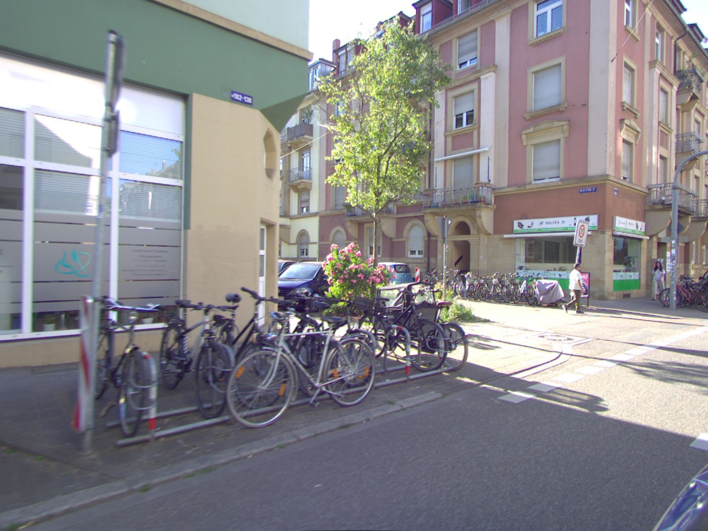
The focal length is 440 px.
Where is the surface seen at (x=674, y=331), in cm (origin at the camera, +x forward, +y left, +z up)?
(997, -726, -143)

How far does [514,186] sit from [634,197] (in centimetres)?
518

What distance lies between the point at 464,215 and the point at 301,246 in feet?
53.5

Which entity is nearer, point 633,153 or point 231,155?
point 231,155

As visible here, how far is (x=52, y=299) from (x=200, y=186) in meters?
2.57

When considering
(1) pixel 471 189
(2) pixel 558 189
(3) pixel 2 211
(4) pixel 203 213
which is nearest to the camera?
(3) pixel 2 211

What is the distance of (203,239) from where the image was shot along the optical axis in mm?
7123

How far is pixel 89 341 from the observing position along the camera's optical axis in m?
6.12

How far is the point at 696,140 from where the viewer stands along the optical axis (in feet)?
84.2

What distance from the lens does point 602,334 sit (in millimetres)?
9350

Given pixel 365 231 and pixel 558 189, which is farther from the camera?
pixel 365 231

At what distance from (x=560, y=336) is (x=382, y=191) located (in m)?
5.57

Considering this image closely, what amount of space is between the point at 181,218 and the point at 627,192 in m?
19.5

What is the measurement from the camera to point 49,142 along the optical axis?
5.96 m

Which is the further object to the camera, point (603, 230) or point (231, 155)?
point (603, 230)

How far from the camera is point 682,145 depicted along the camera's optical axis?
23923mm

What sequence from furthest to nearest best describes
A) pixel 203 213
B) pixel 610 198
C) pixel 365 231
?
pixel 365 231 > pixel 610 198 > pixel 203 213

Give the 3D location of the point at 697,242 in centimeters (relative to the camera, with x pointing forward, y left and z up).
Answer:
(2615, -2047, 131)

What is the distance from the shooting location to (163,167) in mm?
6944

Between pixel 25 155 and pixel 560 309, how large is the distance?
14.9 meters

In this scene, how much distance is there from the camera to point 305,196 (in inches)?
1398

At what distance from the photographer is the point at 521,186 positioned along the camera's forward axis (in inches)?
824

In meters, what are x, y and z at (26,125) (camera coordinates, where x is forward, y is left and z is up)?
(5.72, 4.28, 1.76)
